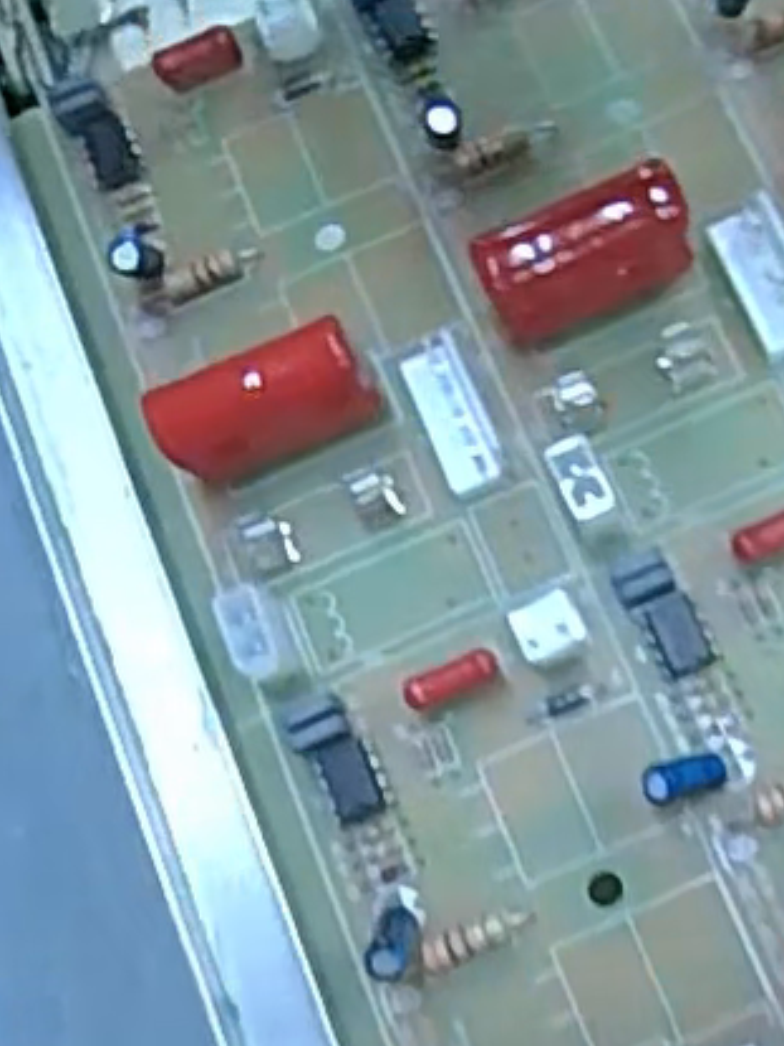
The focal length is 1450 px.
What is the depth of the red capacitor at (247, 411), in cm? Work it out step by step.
Edge pixels: (159, 452), (363, 365)
Actual size: about 2.8 cm
Size in pixels = sqrt((363 - 159)^2 + (452 - 365)^2) = 222 px
Depth = focal length * actual size / size in pixels = 1450 * 2.8 / 222 = 18.3 cm
